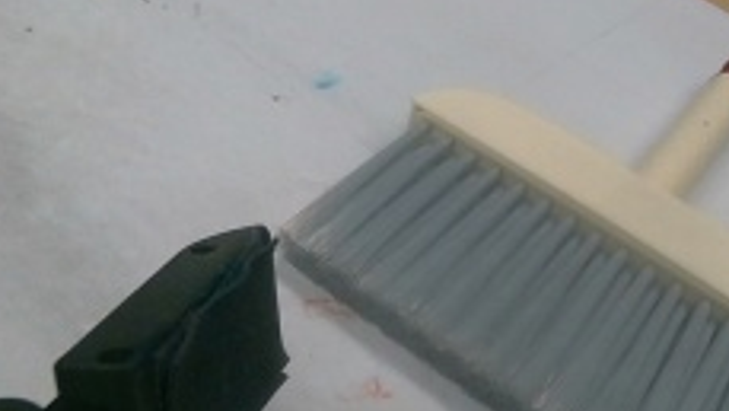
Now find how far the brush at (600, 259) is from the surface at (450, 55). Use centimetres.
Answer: Roughly 13.1 centimetres.
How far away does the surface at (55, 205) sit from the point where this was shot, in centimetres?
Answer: The camera is 20.3 centimetres from the surface at (55, 205).
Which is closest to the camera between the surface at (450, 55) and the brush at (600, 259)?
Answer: The brush at (600, 259) is in front.
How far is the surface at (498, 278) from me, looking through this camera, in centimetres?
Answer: Looks like 19.2 centimetres.
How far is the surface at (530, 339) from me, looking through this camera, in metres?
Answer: Looks like 0.181 metres.
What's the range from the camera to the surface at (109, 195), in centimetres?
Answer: Close to 20.9 centimetres.
